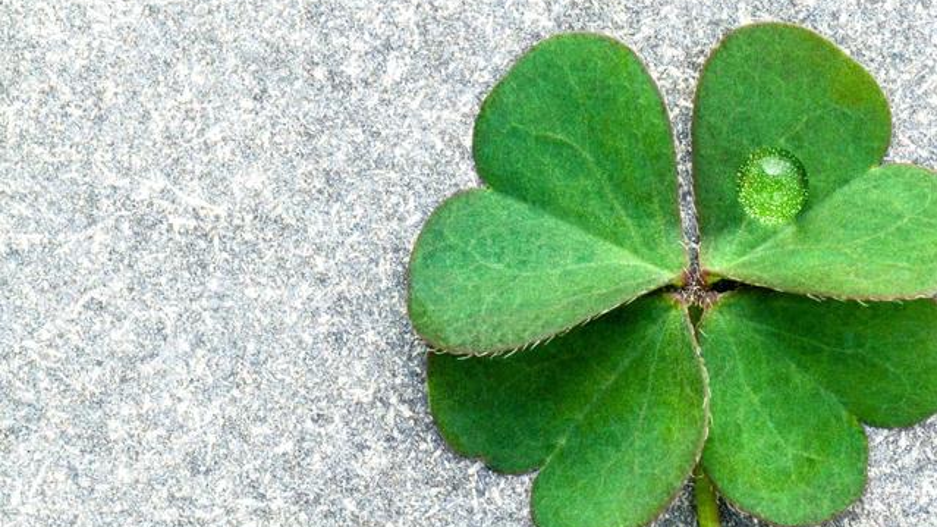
* **viewer distance to the green leaf @ 553,203:** 11.5 centimetres
* **est. length of the green leaf @ 553,203:** 1.6 centimetres
